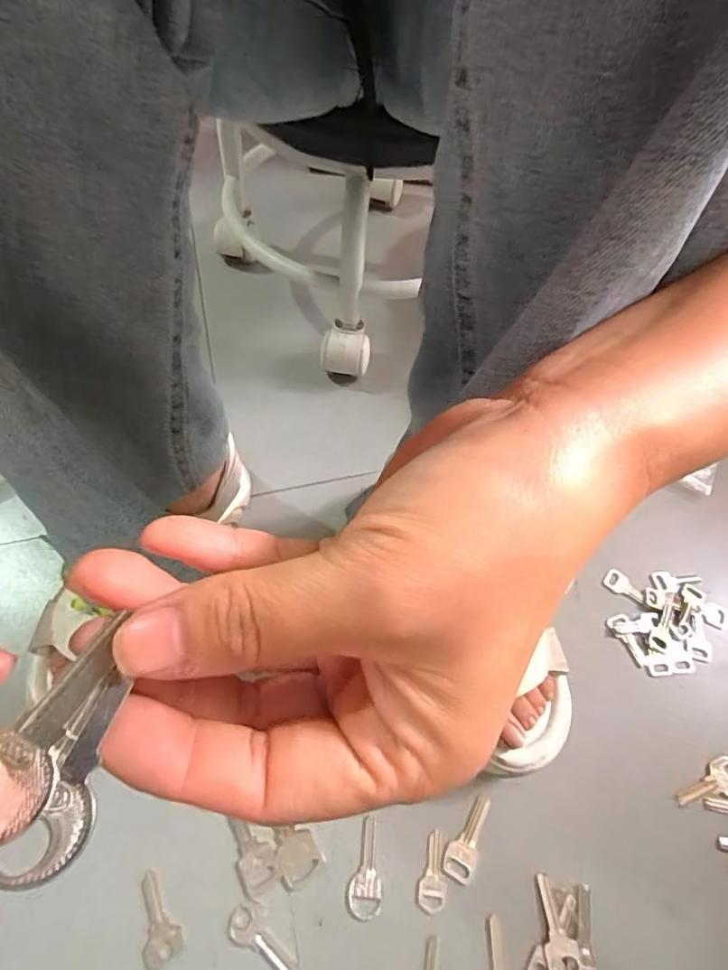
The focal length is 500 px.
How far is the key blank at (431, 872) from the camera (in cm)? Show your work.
Edges: (431, 832), (431, 915)
Real size ≈ 5.3 cm
Size in the image = 915 - 832 = 83 px
Distance from the camera = focal length * real size / size in the image = 500 * 5.3 / 83 = 31.9 cm
